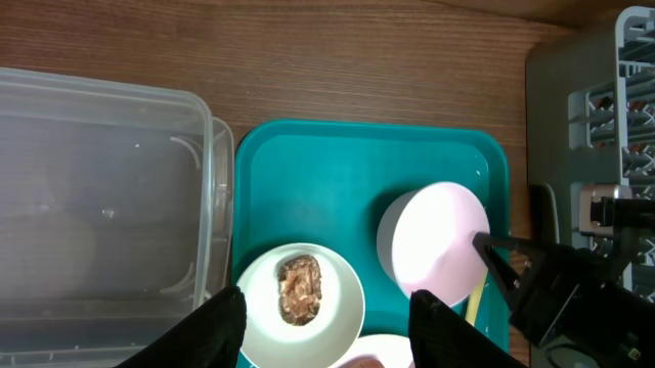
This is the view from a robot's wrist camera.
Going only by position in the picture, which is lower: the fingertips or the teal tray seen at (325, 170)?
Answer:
the fingertips
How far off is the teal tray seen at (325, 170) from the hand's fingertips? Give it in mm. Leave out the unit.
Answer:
257
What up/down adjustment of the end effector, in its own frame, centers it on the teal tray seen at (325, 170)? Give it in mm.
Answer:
67 down
